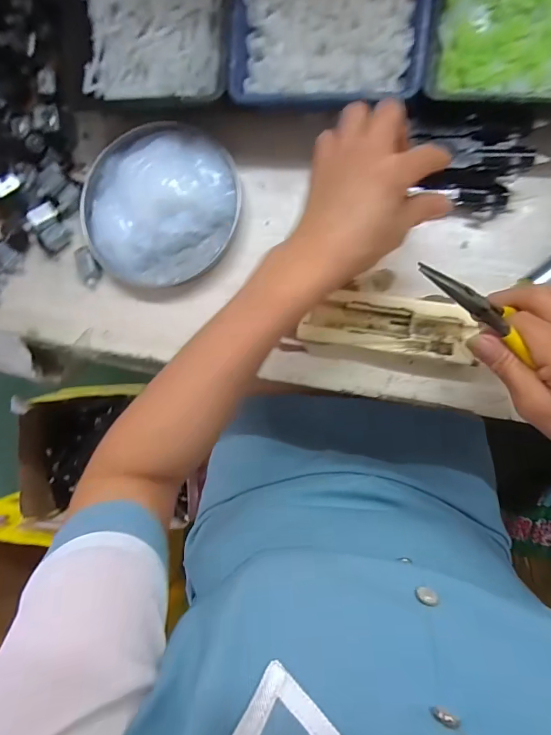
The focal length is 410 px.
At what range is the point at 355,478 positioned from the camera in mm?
412

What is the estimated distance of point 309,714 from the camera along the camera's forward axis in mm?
161

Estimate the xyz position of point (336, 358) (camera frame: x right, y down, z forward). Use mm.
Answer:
(53, -8, 359)

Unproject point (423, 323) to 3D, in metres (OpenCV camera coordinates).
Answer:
(0.121, -0.035, 0.335)

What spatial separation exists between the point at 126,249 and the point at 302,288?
0.658ft

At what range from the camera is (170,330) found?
1.267 feet

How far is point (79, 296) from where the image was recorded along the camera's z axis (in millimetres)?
392

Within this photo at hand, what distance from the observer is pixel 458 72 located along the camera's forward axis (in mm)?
305

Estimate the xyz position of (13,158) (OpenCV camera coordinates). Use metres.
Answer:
(-0.246, -0.196, 0.386)

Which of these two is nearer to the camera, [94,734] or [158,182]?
[94,734]

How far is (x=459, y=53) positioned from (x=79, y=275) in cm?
36.2

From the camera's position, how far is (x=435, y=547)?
300mm

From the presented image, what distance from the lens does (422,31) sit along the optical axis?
0.961 ft

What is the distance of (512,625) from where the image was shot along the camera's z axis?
0.215 metres

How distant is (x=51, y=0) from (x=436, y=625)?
0.575 metres

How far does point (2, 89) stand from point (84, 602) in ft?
1.498

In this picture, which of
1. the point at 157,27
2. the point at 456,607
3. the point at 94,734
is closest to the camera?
the point at 94,734

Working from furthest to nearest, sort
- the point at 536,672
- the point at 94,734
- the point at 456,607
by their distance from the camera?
the point at 456,607 → the point at 536,672 → the point at 94,734

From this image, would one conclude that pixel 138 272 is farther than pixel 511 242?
Yes

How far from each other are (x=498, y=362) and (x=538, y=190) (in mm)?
188

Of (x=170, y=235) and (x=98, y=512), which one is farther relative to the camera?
(x=170, y=235)

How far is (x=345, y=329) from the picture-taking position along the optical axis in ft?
1.121

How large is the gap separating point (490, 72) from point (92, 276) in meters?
0.363
